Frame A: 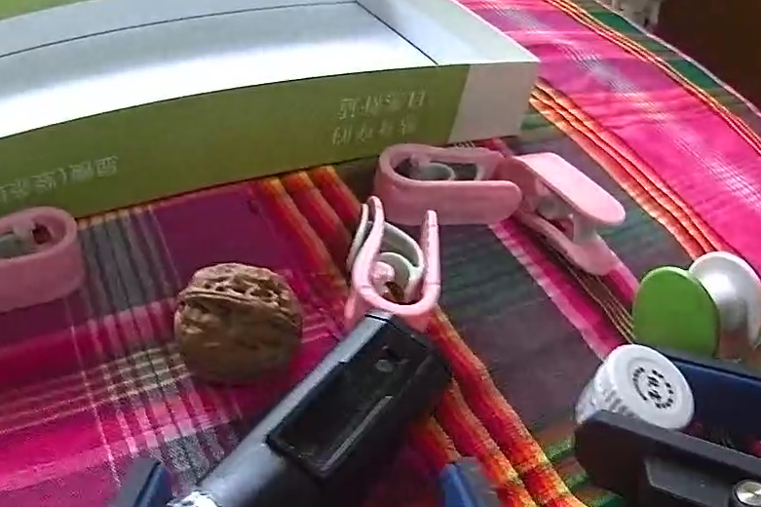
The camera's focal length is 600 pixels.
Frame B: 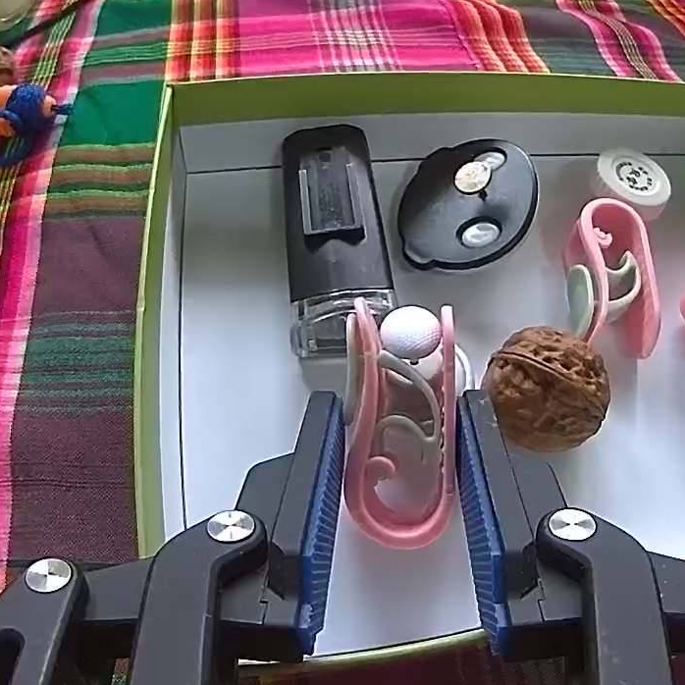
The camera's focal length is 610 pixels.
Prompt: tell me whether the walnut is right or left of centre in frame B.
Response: Right.

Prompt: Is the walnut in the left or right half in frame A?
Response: Left.

